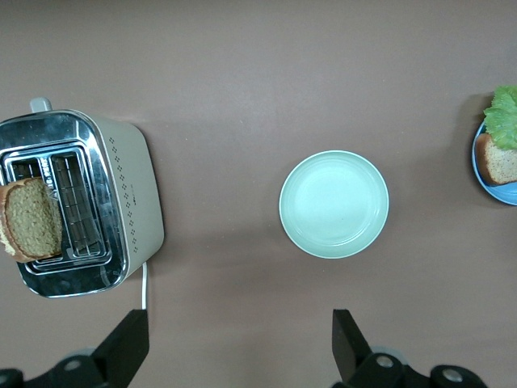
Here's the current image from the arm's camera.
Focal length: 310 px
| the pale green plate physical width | 19.7 cm. |
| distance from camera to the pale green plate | 58.3 cm. |
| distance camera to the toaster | 40.2 cm. |
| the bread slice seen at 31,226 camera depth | 39.4 cm. |
